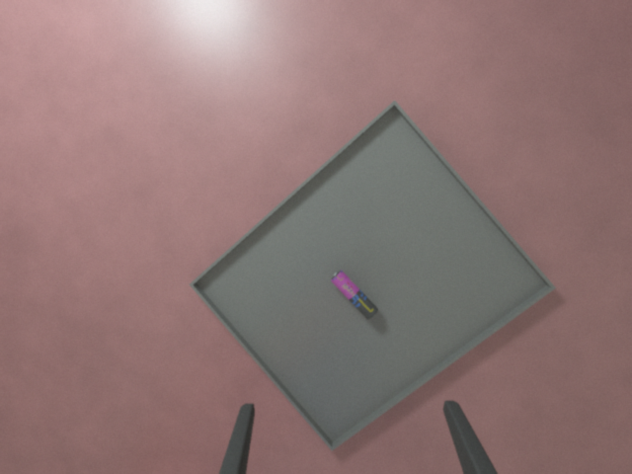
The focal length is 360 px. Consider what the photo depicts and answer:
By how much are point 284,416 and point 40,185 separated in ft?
1.13

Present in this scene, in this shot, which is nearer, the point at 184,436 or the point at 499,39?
the point at 499,39

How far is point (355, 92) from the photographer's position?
326 millimetres

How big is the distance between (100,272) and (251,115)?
225mm

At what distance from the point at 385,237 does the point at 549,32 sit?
0.719ft

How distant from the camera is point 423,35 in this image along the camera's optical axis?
314 mm

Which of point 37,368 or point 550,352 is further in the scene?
point 37,368

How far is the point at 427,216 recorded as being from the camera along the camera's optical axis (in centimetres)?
32.7

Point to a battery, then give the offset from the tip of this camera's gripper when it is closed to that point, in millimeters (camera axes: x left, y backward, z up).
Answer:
(355, 294), offset (-24, -201, 7)

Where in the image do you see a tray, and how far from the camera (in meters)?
(392,256), 0.334 meters

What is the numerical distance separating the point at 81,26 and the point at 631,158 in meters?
0.52

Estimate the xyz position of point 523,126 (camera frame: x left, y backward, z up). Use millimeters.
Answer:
(-180, -312, 95)

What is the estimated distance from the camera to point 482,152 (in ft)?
1.04

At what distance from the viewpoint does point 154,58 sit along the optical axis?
34.5 centimetres

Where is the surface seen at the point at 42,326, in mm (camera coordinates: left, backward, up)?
(295, -389, -96)

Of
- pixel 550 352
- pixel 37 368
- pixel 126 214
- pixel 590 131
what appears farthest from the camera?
pixel 37 368

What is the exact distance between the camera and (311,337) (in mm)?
351

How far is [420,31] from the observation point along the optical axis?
31.4 centimetres

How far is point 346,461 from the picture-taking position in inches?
14.31
